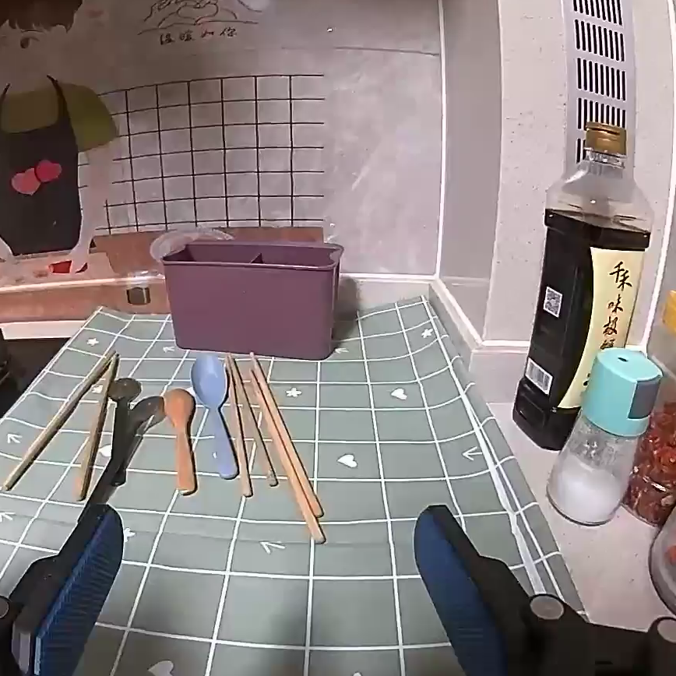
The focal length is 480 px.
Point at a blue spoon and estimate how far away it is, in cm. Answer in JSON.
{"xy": [208, 376], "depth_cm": 44.7}
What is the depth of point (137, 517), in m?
0.31
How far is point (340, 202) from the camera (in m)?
0.55
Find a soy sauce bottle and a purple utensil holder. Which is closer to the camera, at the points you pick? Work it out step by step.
Soy sauce bottle: at (597, 214), depth ≈ 27.1 cm
Purple utensil holder: at (264, 299), depth ≈ 48.6 cm
Compare the depths: 27.1 < 48.6
Closer to the camera: soy sauce bottle
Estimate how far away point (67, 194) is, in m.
0.57
